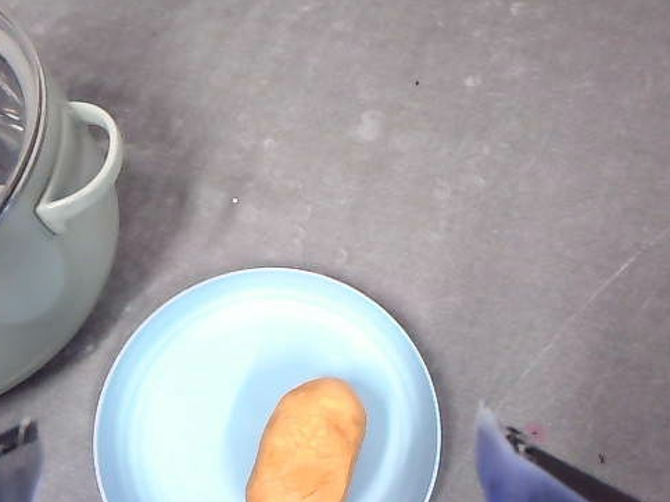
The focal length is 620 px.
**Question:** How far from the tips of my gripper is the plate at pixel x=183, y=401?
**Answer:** 26.0 cm, roughly.

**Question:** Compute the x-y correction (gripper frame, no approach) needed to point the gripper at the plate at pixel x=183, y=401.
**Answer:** The gripper should go 4.9 cm left and 11.7 cm down.

